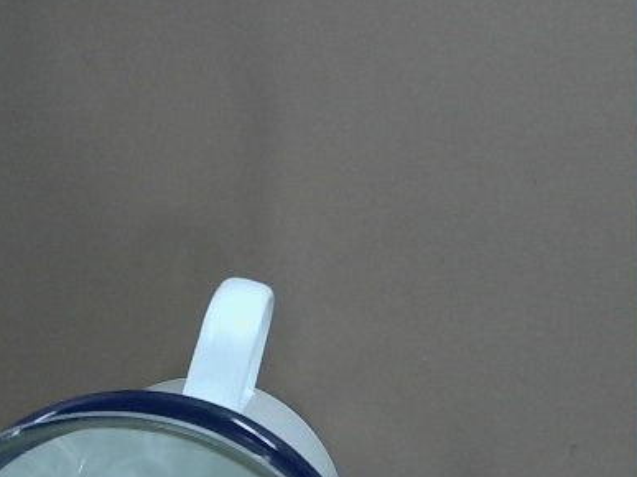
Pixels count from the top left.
the spot at pixel x=534, y=250 camera depth ... 27.1 centimetres.
distance camera to the spot at pixel x=461, y=153 ... 27.3 centimetres.
spatial distance the spot at pixel x=534, y=250 to the spot at pixel x=155, y=275 ... 13.4 centimetres.
